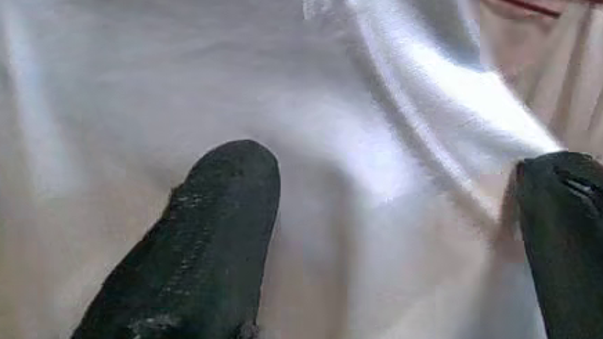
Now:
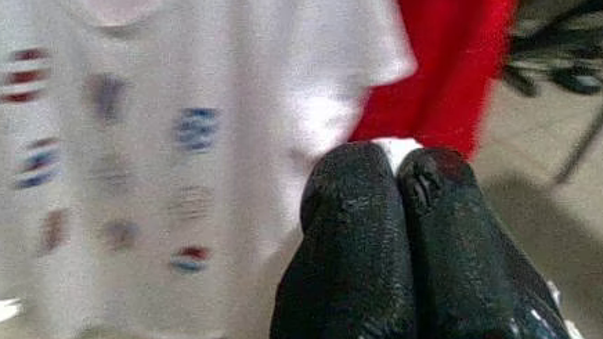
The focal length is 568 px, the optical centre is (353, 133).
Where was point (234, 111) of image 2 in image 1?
hidden
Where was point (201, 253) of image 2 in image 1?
hidden
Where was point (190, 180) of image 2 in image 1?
hidden
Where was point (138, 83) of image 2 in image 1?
hidden
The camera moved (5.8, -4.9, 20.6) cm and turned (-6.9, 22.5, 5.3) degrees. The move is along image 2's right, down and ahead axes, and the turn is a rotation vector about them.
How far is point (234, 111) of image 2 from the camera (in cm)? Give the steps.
Match in image 1: hidden, so can't triangulate
Depth by eye ≈ 45.2 cm
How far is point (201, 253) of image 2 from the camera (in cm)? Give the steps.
Match in image 1: hidden, so can't triangulate
Depth by eye ≈ 56.7 cm
